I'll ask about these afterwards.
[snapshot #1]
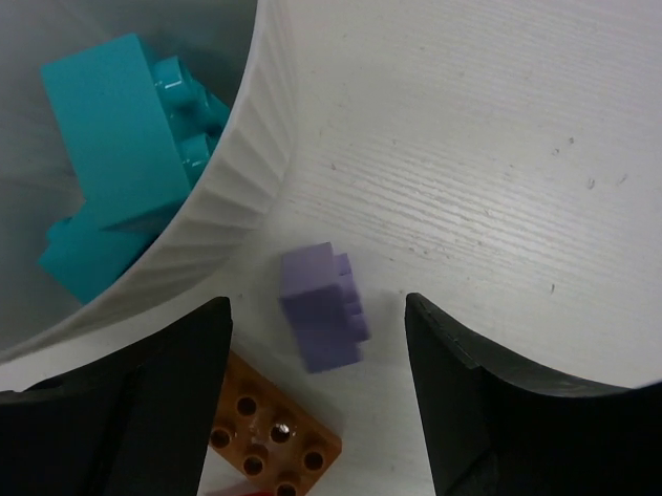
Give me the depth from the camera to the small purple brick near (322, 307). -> 0.144m
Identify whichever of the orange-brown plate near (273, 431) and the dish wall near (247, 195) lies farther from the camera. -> The orange-brown plate
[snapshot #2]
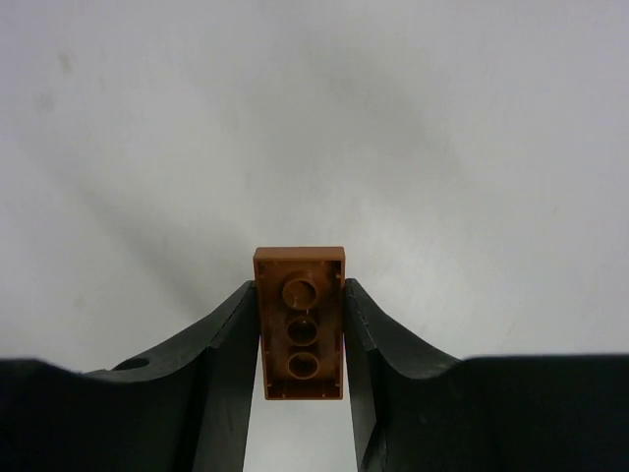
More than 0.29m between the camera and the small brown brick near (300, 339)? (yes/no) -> No
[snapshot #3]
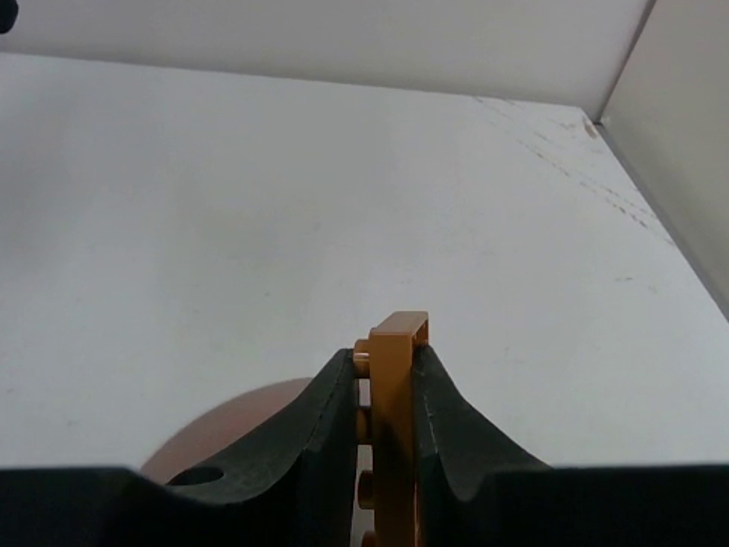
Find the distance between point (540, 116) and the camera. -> 0.630m
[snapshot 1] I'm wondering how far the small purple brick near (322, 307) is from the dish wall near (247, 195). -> 0.056m
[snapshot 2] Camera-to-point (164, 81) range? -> 0.247m
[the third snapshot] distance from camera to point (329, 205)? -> 0.467m
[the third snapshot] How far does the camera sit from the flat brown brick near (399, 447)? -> 0.131m
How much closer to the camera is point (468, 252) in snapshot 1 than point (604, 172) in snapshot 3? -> 0.392m
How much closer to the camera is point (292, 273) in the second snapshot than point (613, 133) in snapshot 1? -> 0.026m
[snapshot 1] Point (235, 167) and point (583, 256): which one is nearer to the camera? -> Point (235, 167)
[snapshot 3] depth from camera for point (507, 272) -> 0.429m
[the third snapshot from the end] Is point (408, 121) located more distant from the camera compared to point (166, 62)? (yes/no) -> Yes
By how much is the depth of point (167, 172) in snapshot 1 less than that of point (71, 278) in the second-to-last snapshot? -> 0.158m
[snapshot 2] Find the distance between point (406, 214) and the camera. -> 0.259m
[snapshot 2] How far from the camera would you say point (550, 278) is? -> 0.267m
